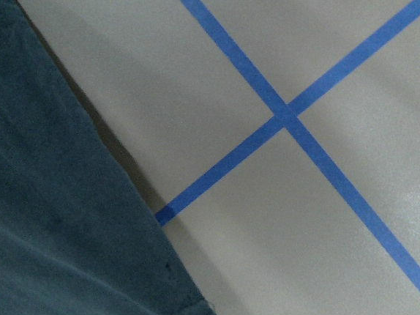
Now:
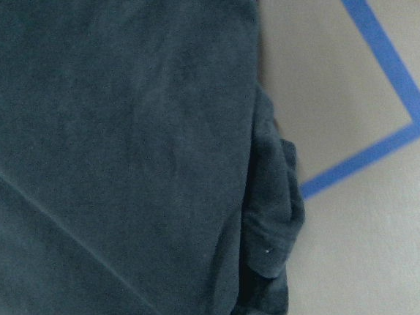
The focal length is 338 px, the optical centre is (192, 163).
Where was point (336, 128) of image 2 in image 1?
[217, 129]
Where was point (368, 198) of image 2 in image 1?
[253, 184]
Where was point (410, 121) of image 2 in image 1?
[274, 117]
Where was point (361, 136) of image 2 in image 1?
[237, 133]
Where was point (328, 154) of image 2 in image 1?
[215, 151]
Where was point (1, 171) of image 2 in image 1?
out of view
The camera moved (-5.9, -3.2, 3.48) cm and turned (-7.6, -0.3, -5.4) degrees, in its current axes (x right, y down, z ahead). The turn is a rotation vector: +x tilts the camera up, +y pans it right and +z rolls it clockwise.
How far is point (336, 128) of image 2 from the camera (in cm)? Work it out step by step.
Match in image 1: (217, 129)
Lens distortion: small
With the camera's turn undone = (217, 129) rotated by (7.6, 0.3, 5.4) degrees = (225, 86)
Shift in x = 225 - 336 = -111 px
Pixels from centre = 225 - 192 = 33 px
Depth = (focal length * move right - pixels from centre * move ahead) / shift = (338 * (-5.9) - 33 * 3.48) / (-111) = (-1994.2 - 114.84) / (-111) = -2109.04 / (-111) = 19.0 cm
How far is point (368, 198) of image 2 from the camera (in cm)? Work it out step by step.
Match in image 1: (253, 184)
Lens distortion: small
With the camera's turn undone = (253, 184) rotated by (7.6, 0.3, 5.4) degrees = (255, 145)
Shift in x = 255 - 368 = -113 px
Pixels from centre = 255 - 192 = 63 px
Depth = (focal length * move right - pixels from centre * move ahead) / shift = (338 * (-5.9) - 63 * 3.48) / (-113) = (-1994.2 - 219.24) / (-113) = -2213.44 / (-113) = 19.6 cm
